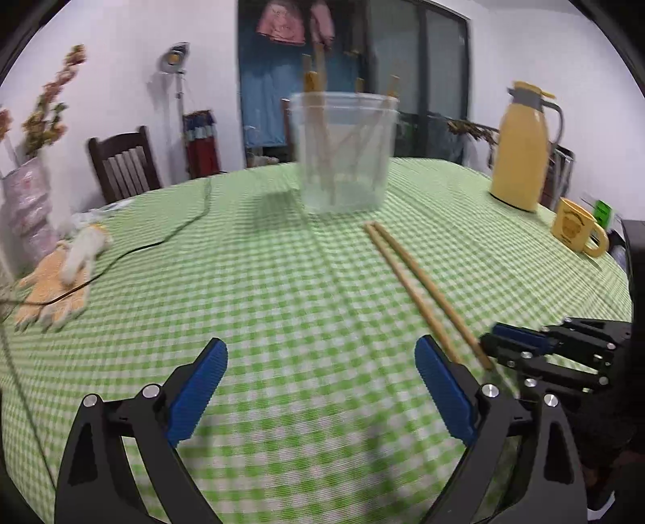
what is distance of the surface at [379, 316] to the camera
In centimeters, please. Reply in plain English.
In this image, the depth of the surface at [379, 316] is roughly 19.6 cm.
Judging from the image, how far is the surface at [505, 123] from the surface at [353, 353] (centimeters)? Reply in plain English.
Between the surface at [505, 123] and the surface at [353, 353], the distance is 60.4 cm.
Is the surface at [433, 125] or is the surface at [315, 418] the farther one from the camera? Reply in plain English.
Ranking the surface at [433, 125] and the surface at [315, 418] by depth, the farther comes out as the surface at [433, 125].
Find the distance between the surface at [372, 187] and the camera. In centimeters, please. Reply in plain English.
The distance between the lens and the surface at [372, 187] is 35.0 cm.
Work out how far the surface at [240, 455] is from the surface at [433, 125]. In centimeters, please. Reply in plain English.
The Euclidean distance from the surface at [240, 455] to the surface at [433, 125] measures 283.3 cm.
